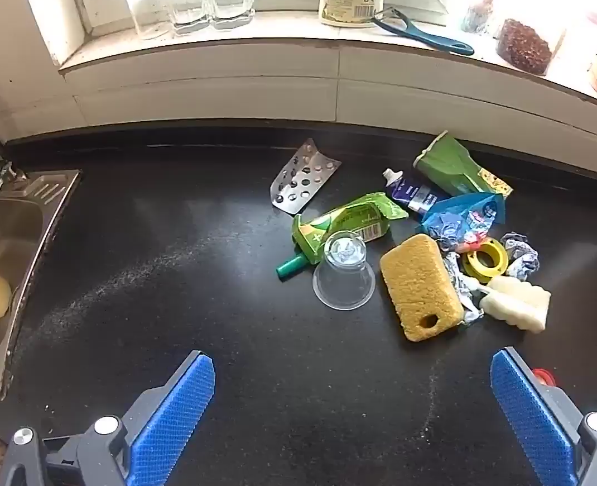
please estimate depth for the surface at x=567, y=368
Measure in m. 0.297 m
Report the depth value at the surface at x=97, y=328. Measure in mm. 368 mm
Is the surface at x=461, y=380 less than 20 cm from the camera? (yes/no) no
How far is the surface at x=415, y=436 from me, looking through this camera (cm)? 28.7 cm
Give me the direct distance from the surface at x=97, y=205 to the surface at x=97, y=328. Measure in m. 0.200 m
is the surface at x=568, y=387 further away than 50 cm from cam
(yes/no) no
